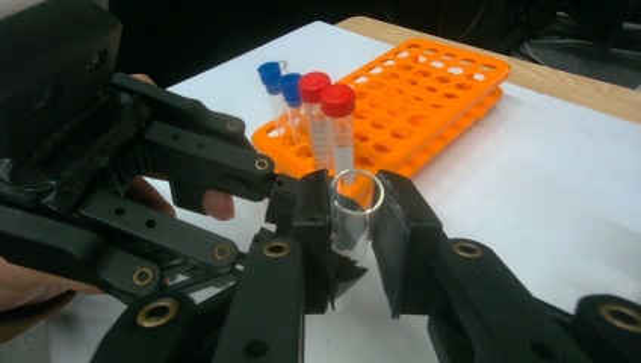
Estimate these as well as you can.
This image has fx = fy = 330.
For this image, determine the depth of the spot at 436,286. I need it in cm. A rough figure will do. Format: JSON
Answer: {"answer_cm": 7}
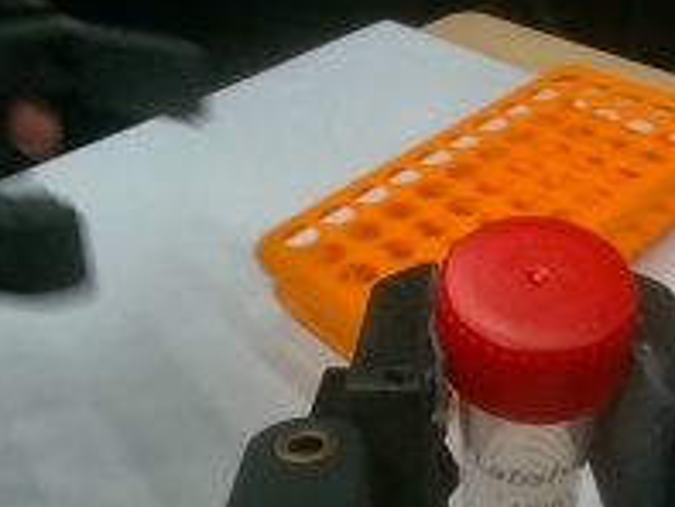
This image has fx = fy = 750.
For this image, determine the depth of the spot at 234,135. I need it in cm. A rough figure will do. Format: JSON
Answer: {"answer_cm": 56}
